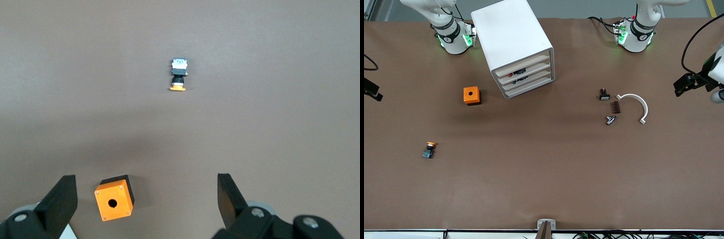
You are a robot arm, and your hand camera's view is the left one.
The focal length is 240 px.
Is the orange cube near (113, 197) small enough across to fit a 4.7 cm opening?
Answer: no
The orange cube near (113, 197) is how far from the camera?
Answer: Maybe 56.8 cm.
